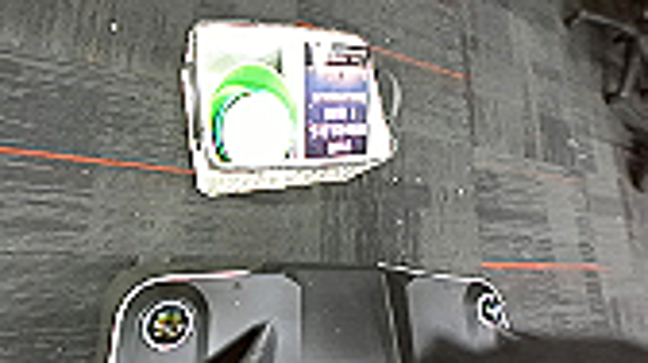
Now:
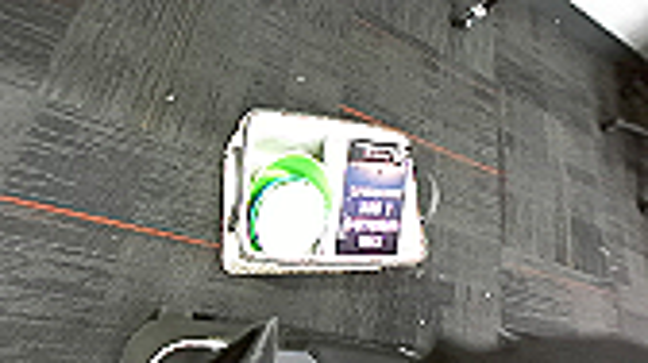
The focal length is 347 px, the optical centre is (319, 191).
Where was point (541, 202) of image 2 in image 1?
[509, 102]
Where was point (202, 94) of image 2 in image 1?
[147, 20]
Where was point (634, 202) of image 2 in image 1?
[599, 94]
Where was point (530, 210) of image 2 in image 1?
[498, 110]
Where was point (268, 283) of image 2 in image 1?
[246, 202]
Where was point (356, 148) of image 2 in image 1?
[314, 51]
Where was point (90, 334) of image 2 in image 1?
[80, 263]
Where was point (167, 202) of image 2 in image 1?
[132, 134]
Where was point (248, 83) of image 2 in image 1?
[195, 5]
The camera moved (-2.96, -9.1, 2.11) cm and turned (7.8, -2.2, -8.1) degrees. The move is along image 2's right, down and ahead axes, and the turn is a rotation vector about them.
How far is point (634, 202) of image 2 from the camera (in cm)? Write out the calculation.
Match in image 1: (599, 94)
Lens distortion: small
With the camera's turn undone = (599, 94) rotated by (-7.8, 2.2, 8.1) degrees = (623, 182)
Shift in y = 182 - 202 = -20 px
Pixels from centre = 182 - 191 = -9 px
Depth = (focal length · move down - pixels from centre · move ahead) / shift = (347 · (-9.1) - (-9) · 2.11) / (-20) = (-3157.7 - (-18.99)) / (-20) = -3138.71 / (-20) = 156.9 cm
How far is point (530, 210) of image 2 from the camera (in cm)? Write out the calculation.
Match in image 1: (498, 110)
Lens distortion: small
With the camera's turn undone = (498, 110) rotated by (-7.8, 2.2, 8.1) degrees = (518, 184)
Shift in y = 184 - 210 = -26 px
Pixels from centre = 184 - 191 = -7 px
Depth = (focal length · move down - pixels from centre · move ahead) / shift = (347 · (-9.1) - (-7) · 2.11) / (-26) = (-3157.7 - (-14.77)) / (-26) = -3142.93 / (-26) = 120.9 cm
